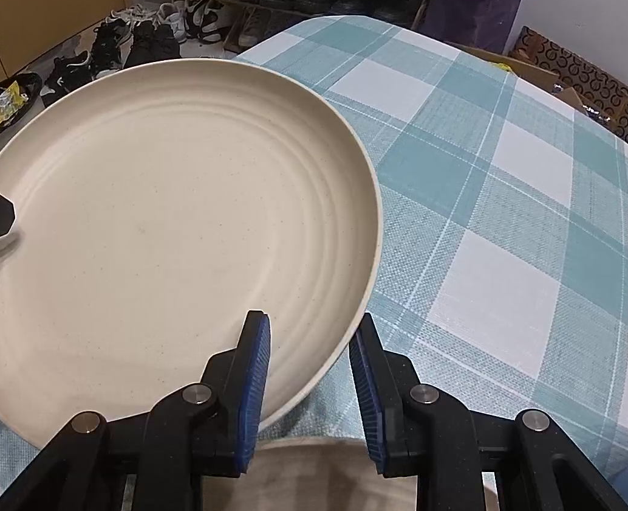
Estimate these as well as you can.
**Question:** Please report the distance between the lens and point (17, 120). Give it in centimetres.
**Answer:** ~52 cm

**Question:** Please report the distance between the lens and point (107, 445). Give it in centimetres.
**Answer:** ~6 cm

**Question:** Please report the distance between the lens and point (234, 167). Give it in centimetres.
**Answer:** ~17 cm

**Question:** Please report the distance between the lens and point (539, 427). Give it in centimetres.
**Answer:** ~6 cm

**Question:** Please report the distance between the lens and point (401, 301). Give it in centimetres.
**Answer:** ~20 cm

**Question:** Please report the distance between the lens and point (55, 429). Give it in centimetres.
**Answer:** ~10 cm

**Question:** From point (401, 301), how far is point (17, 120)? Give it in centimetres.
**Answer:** ~76 cm

